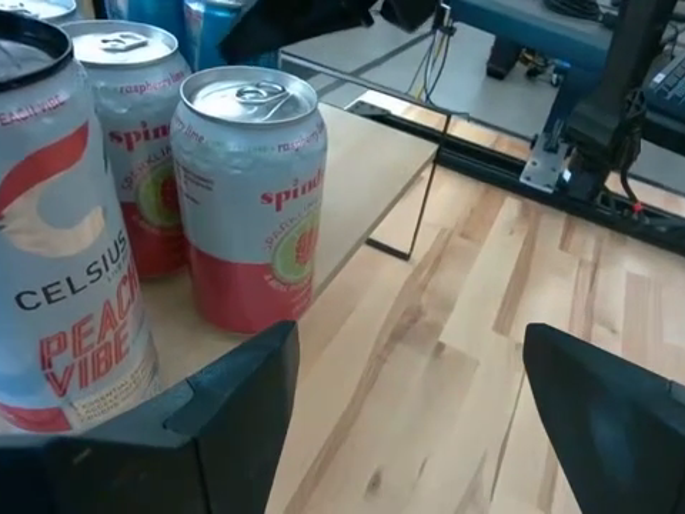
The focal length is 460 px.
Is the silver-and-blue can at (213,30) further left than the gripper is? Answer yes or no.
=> yes
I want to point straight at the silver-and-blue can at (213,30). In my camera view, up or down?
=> up
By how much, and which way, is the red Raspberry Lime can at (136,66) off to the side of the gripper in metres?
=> left by 0.108 m
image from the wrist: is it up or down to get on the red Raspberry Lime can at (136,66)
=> up
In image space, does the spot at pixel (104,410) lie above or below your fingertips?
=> below
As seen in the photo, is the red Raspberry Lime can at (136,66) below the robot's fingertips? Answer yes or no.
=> no
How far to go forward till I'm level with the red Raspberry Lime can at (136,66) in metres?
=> 0.111 m
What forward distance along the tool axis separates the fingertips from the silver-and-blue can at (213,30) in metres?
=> 0.170 m
